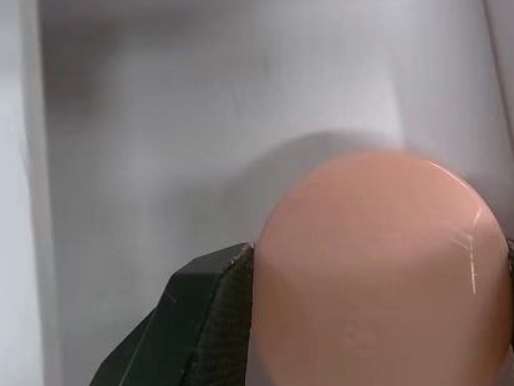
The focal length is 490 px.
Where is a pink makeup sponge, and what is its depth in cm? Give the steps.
Location: (381, 296)
Opposite edges: (254, 298), (510, 298)
Apparent size = 510 - 254 = 256 px
Physical size ~ 4.6 cm
Distance = focal length * physical size / apparent size = 490 * 4.6 / 256 = 8.8 cm
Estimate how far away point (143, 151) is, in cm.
11.2
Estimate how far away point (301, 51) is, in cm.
11.6
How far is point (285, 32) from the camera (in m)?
0.116
